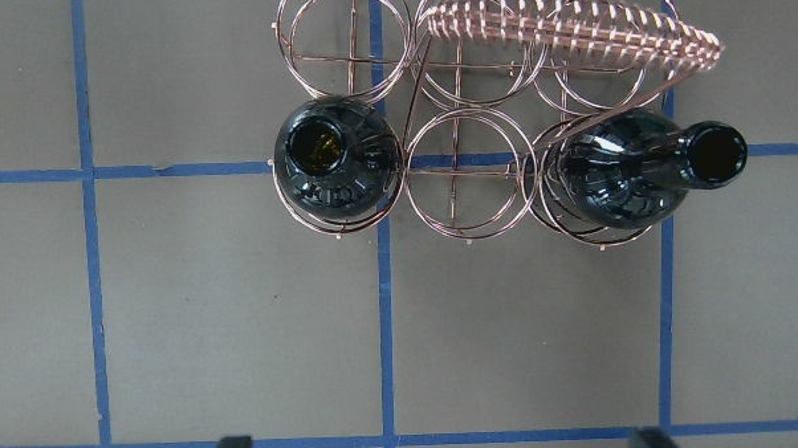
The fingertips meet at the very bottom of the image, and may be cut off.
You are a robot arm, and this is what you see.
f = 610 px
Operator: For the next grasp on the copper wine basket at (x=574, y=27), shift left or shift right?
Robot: Right for the copper wine basket at (x=574, y=27).
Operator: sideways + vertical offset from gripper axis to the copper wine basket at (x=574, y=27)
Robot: Move the gripper 43 mm right and 114 mm up.
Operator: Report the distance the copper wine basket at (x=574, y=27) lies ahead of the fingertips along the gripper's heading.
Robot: Roughly 34 mm.
